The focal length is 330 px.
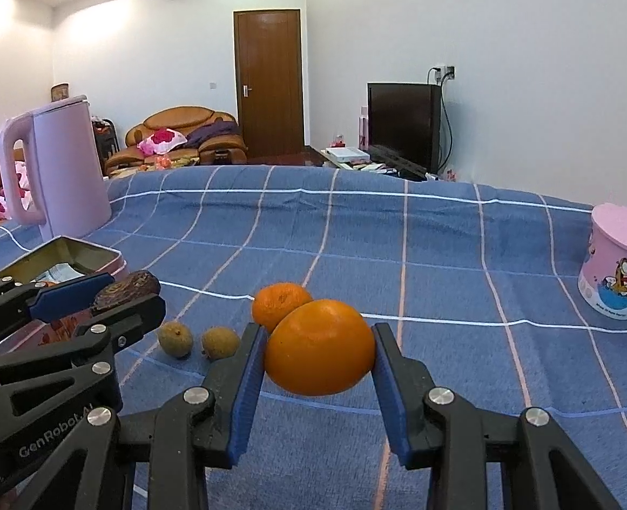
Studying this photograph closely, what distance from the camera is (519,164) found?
1.108 m

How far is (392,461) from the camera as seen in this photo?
147mm

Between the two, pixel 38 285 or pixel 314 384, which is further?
pixel 38 285

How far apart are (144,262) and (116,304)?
8.73 inches

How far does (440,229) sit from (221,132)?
347.3cm

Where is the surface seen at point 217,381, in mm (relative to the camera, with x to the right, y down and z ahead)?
(-26, 34, 82)

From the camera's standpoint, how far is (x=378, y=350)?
100mm

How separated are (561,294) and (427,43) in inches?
69.64

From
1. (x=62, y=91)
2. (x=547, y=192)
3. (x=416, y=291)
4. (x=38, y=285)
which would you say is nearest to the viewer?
(x=38, y=285)

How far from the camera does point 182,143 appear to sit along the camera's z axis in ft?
10.411

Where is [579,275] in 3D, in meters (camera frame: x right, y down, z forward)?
(0.292, 0.025, 0.278)

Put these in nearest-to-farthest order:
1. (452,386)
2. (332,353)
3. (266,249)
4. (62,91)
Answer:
1. (332,353)
2. (452,386)
3. (266,249)
4. (62,91)

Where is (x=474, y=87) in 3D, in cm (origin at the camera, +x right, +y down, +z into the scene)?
(74.0, -76.1, 125.4)

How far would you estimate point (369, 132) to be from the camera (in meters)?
2.098

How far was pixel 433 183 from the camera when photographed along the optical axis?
14.83 inches

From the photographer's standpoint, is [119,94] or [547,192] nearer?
[547,192]

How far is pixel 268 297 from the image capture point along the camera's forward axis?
0.233 meters

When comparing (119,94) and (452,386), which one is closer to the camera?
(452,386)

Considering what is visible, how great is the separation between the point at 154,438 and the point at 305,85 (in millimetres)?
4606

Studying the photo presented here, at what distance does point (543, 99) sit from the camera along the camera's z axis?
0.899 m

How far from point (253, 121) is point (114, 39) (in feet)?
7.534

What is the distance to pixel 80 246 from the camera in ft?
0.994

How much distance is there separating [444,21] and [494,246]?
5.252 feet
